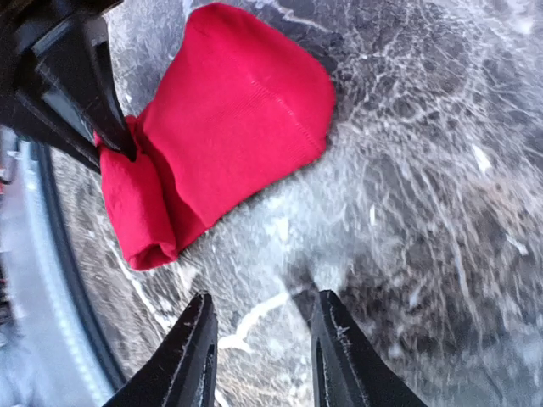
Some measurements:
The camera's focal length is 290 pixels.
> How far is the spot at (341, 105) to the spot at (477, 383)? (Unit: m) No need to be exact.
~0.11 m.
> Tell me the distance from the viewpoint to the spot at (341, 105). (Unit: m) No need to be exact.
~0.09 m.
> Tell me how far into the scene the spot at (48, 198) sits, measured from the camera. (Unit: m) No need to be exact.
~0.25 m.
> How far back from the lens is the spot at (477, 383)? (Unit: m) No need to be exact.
~0.07 m.
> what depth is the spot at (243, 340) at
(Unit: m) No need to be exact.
~0.12 m.
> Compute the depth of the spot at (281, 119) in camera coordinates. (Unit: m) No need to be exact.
~0.09 m.
